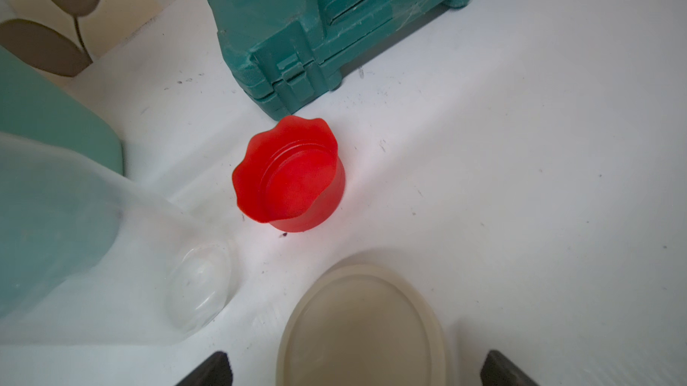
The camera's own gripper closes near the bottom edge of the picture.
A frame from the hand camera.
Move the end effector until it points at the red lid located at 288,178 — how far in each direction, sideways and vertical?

49 mm left, 31 mm up.

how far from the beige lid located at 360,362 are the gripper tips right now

32 mm.

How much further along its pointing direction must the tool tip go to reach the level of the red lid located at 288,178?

117 mm.

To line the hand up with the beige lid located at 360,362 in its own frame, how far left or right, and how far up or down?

3 mm right, 25 mm down.

